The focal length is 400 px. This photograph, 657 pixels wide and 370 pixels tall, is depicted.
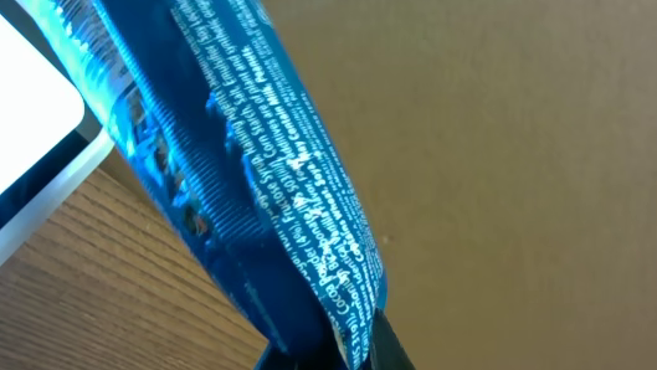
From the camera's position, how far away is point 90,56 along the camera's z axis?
0.269 ft

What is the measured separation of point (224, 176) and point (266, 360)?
0.033 m

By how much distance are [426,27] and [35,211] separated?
18.7 centimetres

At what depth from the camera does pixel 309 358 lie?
0.071m

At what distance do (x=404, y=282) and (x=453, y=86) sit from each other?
0.198m

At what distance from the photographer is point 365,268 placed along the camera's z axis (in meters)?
0.080

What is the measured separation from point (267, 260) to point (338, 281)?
13 millimetres

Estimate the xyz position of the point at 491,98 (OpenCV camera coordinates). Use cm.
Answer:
(9.8, -5.2, 23.9)

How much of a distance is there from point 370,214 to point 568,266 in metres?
0.203

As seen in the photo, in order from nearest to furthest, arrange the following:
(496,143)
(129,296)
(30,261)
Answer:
(30,261), (129,296), (496,143)

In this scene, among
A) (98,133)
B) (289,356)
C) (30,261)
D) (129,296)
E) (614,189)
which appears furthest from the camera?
(614,189)

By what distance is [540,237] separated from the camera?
33.3 centimetres

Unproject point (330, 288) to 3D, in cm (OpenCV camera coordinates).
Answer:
(0.0, 1.9, 7.3)

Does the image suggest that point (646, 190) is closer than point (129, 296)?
No

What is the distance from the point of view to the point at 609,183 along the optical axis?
0.962 ft

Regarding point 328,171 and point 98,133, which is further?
point 98,133

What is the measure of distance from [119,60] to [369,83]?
0.166 meters

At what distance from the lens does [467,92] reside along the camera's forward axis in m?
0.235

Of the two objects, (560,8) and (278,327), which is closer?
(278,327)

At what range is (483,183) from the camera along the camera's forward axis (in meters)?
0.287

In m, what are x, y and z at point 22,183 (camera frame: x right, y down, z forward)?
(-0.090, -0.001, 0.119)

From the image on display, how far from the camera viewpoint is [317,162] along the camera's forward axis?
0.267 feet

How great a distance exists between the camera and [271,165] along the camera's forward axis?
7.5 centimetres
